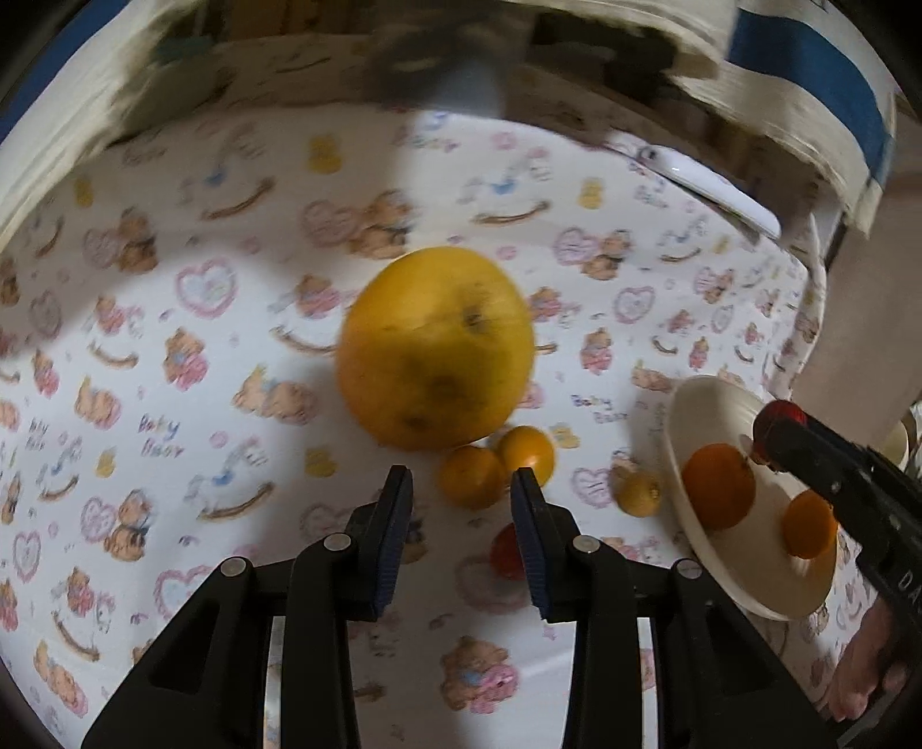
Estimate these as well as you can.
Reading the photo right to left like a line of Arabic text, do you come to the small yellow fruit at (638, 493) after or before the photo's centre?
before
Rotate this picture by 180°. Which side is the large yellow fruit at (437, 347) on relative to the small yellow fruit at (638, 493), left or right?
right
